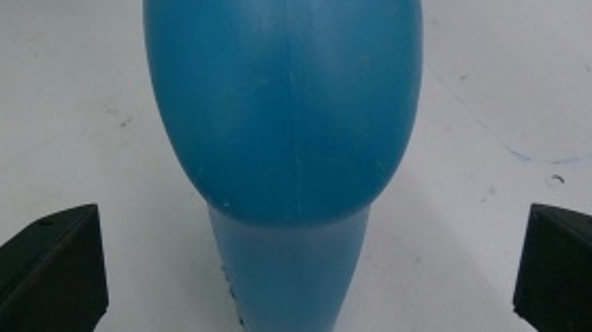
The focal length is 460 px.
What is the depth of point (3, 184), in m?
0.258
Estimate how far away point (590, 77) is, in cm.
26.0
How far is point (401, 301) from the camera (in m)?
0.210
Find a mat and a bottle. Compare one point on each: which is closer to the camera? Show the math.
Mat: pixel (495, 79), depth ≈ 26.3 cm
Bottle: pixel (286, 103), depth ≈ 7.7 cm
Comparison: 7.7 < 26.3
Closer to the camera: bottle
